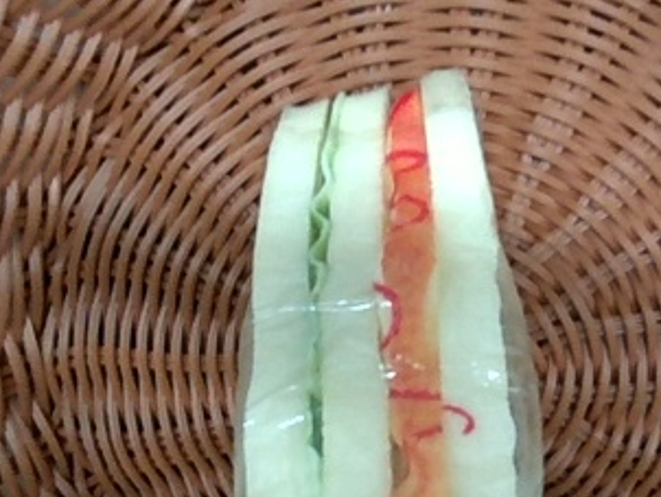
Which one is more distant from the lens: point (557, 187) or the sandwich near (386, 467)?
Point (557, 187).

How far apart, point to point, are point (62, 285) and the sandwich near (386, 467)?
0.133 metres.

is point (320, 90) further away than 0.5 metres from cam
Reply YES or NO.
NO.

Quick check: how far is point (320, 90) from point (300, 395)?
0.097 metres.

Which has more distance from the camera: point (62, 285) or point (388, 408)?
Point (62, 285).

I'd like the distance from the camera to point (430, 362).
0.151 metres.

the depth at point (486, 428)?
0.145 metres.

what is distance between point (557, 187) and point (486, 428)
0.092 metres.

